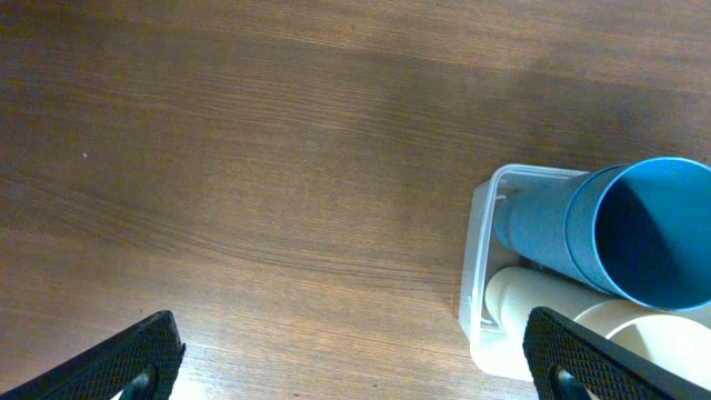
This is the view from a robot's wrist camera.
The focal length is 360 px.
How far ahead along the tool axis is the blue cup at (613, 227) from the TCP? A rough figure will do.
19 cm

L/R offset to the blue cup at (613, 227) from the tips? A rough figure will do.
right by 21 cm

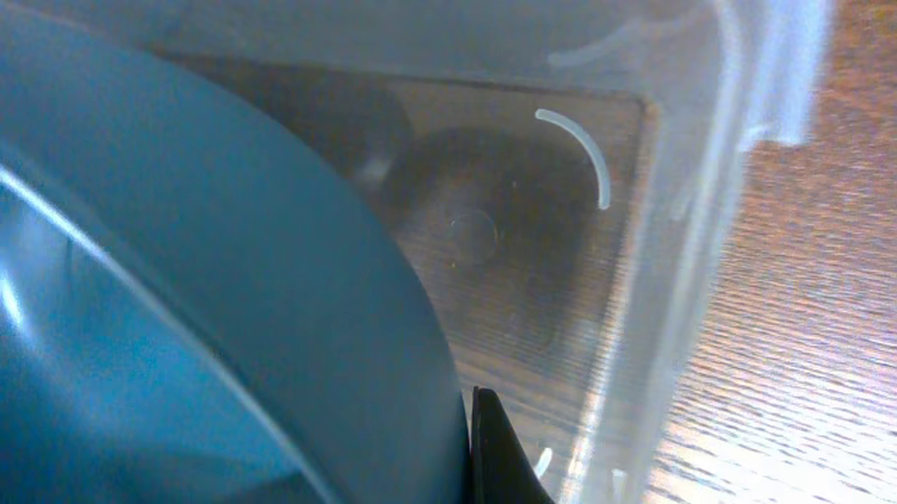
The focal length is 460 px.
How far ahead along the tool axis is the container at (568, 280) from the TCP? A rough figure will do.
7 cm

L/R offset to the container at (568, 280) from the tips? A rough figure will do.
right by 4 cm

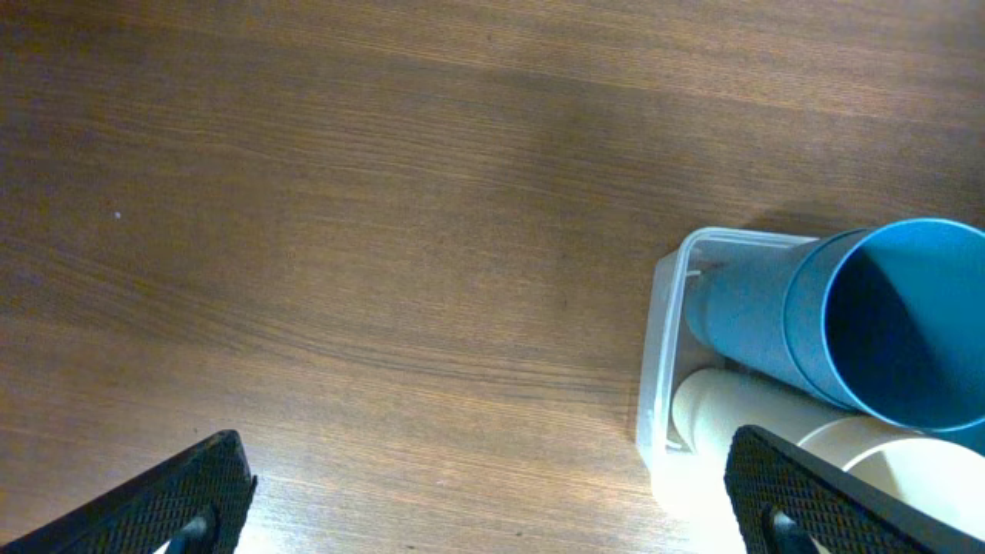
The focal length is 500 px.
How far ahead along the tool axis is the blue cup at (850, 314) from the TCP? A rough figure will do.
17 cm

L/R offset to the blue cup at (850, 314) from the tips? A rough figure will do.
right by 20 cm

